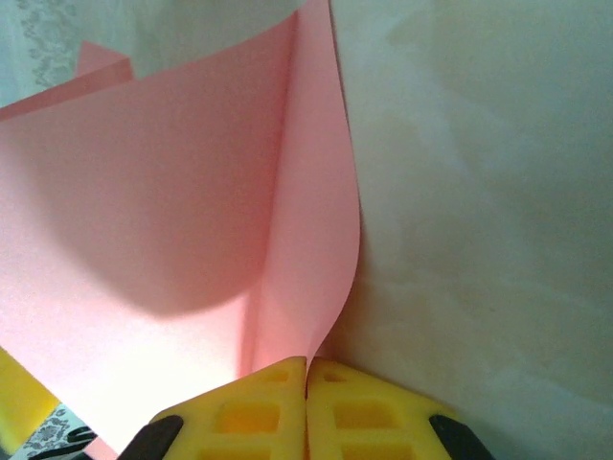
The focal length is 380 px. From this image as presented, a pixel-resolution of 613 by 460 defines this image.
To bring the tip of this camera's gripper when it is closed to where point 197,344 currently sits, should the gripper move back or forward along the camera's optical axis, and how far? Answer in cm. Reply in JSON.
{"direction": "forward", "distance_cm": 2.2}

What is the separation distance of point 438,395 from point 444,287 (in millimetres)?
22

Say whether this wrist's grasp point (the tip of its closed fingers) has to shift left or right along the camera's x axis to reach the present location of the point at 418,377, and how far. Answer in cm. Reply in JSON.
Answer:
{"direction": "right", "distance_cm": 2.1}

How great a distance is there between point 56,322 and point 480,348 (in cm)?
10.1

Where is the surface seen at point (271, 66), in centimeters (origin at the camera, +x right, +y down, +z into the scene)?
(-0.8, -3.6, 8.1)

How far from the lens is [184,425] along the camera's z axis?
0.061 metres

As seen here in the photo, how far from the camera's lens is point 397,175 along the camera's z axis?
0.066 meters

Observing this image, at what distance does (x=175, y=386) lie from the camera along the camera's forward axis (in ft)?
0.393

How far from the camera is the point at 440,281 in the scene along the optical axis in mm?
64

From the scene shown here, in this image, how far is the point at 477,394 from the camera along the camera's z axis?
63mm

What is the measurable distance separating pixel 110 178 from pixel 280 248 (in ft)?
0.143

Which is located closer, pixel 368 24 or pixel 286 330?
pixel 368 24

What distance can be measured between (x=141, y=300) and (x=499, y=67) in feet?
0.323

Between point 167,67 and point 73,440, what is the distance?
0.447m

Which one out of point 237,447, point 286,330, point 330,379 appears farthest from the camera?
point 286,330

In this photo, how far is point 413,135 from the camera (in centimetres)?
6.2

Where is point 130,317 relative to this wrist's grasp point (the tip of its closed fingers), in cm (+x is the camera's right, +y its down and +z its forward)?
(-5.0, -1.2, 1.2)

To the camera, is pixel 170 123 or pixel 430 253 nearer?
pixel 430 253

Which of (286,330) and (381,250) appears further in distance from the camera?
(286,330)

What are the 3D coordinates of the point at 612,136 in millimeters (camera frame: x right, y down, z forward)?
(35, -11, 42)

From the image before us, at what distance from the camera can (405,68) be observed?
0.060 m

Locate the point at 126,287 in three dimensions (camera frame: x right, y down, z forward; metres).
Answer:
(-0.048, 0.014, 0.101)

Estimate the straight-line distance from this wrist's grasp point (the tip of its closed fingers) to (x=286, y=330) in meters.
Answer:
0.013

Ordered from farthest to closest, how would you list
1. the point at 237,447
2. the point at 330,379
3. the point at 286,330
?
the point at 286,330, the point at 330,379, the point at 237,447

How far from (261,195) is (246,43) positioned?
0.115 ft

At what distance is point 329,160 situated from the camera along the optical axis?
0.075 m

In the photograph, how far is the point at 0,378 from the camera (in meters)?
0.119
